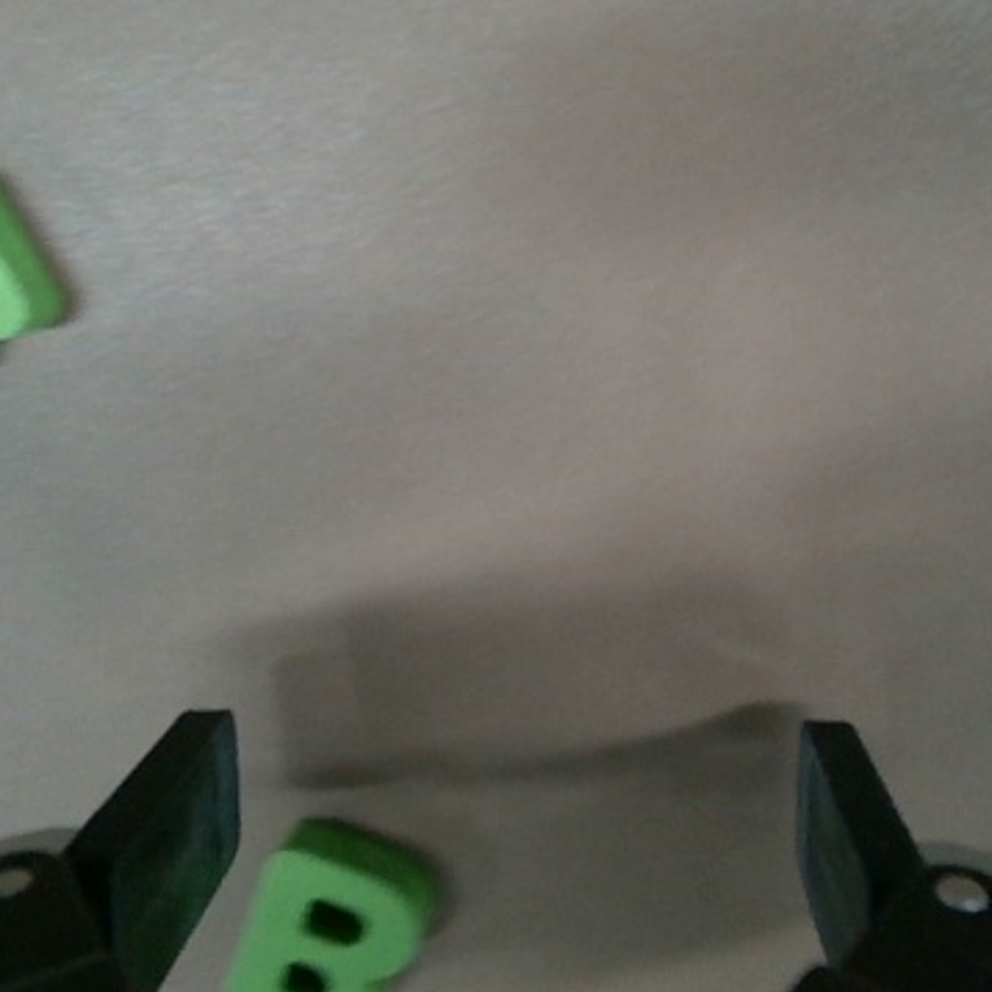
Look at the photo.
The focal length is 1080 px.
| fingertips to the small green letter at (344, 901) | 1.2 inches |
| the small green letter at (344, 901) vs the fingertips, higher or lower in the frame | lower |
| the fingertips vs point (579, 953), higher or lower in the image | higher |
